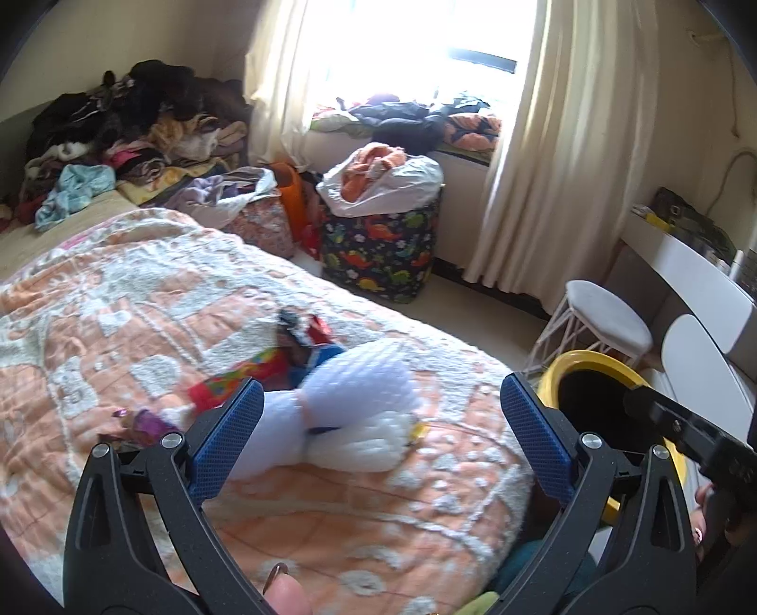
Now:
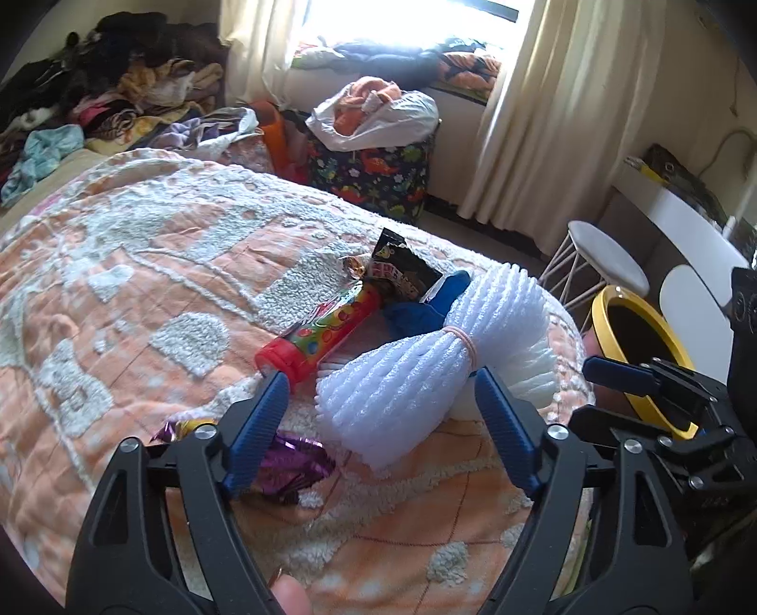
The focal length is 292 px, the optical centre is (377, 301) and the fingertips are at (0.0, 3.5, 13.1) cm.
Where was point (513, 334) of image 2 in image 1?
[351, 402]
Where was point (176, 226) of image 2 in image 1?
[167, 286]
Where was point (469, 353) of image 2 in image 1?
[303, 411]
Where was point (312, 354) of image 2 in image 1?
[219, 395]
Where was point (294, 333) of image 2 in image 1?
[213, 380]
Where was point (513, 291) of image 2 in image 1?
[365, 365]
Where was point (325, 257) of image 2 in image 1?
[265, 325]
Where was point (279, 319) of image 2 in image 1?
[217, 369]
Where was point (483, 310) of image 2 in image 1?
[325, 379]
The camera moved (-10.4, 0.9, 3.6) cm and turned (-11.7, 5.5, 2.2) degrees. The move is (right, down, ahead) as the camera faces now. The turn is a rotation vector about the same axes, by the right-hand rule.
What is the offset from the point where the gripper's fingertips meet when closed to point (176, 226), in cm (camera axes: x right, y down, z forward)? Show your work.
Match in image 1: (167, 286)
Lens distortion: too large to triangulate
Estimated depth ≈ 24.8 cm
Right of the camera ≈ -21.4 cm
Down from the camera ≈ -8.0 cm
Offset = (right, down, depth) - fingertips = (-21.4, -8.0, 24.8) - (0.0, 3.5, 13.1) = (-21.4, -11.5, 11.7) cm
Would closing now pinch that exact spot? no
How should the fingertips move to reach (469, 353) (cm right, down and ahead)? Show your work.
Match in image 1: (303, 411)
Lens distortion: small
Corrected for the turn = (303, 411) rotated by (11.7, -5.5, -2.2) degrees = (280, 352)
Disparity in x = 280 - 469 = -189 px
Pixels from centre = 280 - 377 = -97 px
Depth = (focal length * move right - pixels from centre * move ahead) / disparity = (292 * (-10.4) - (-97) * 3.6) / (-189) = (-3036.8 - (-349.2)) / (-189) = -2687.6 / (-189) = 14.2 cm
Right of the camera = (x - centre x) * depth / focal length = (469 - 377) * 14.2 / 292 = 4.5 cm
Down from the camera = (y - centre y) * depth / focal length = (353 - 301) * 14.2 / 292 = 2.5 cm
Offset = (right, down, depth) - fingertips = (4.5, 2.5, 14.2) - (0.0, 3.5, 13.1) = (4.5, -1.0, 1.1) cm
Would closing now pinch that exact spot? maybe
